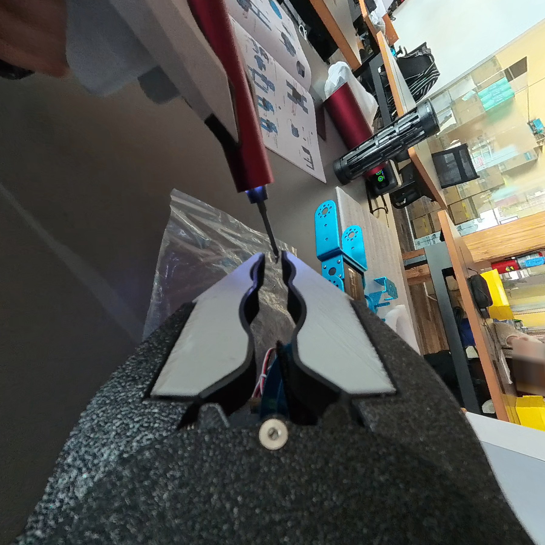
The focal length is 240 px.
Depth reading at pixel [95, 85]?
109 mm
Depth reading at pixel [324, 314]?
88 mm
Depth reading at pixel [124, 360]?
164 mm
